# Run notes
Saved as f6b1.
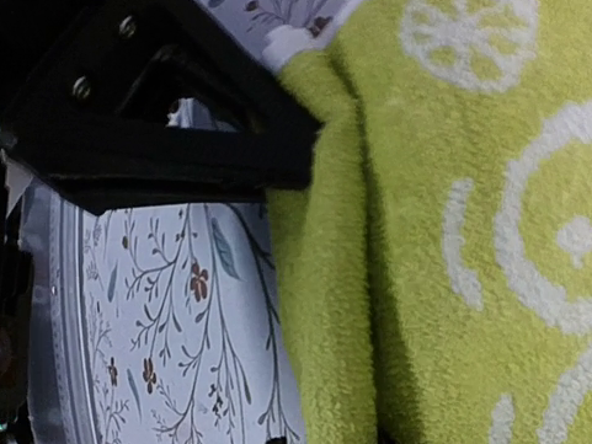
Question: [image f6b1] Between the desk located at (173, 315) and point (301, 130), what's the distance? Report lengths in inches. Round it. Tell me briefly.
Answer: About 4in apart.

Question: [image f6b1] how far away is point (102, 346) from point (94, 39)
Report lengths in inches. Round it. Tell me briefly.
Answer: Approximately 9in.

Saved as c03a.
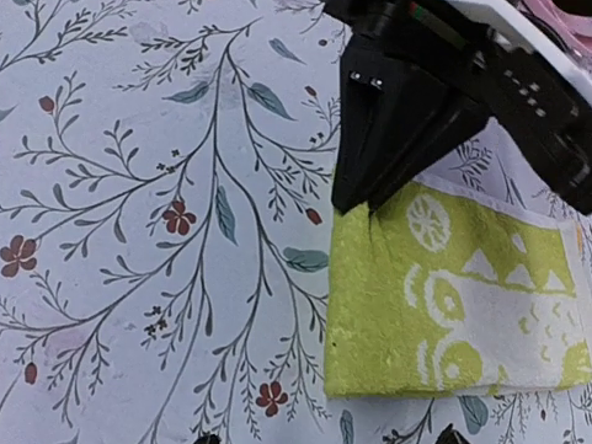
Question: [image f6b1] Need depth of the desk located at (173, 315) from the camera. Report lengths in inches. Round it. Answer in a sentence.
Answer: The desk located at (173, 315) sits about 7in away.

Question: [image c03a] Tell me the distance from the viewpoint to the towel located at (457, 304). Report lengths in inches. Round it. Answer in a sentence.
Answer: The towel located at (457, 304) sits about 8in away.

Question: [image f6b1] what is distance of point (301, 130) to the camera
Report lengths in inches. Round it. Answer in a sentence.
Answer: It's about 4in away.

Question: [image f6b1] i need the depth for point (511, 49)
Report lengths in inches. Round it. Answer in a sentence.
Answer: I'd say 3in.

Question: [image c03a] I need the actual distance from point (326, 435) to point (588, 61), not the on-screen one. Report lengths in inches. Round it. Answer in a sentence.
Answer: The distance is about 26in.

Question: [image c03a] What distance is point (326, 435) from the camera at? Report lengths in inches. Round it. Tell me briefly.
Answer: Maybe 7in.

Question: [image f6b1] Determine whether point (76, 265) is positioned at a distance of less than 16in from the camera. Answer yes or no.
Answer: yes

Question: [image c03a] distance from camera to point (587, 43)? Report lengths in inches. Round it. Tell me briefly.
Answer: Around 19in.

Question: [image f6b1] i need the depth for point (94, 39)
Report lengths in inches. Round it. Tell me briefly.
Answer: About 4in from the camera.

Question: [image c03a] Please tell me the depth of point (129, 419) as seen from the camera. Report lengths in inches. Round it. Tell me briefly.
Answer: Roughly 6in from the viewpoint.

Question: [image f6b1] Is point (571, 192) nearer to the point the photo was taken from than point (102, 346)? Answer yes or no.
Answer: yes

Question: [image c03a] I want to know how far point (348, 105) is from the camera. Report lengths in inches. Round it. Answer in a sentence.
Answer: It's 8in away.

